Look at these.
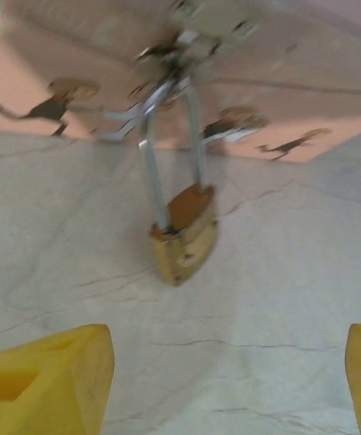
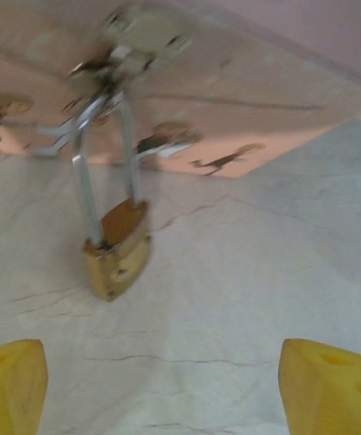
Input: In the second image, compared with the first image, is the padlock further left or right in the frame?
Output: Left.
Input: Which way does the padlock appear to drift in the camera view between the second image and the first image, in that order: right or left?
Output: Right.
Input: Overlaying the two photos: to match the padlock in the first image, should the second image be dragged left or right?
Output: Right.
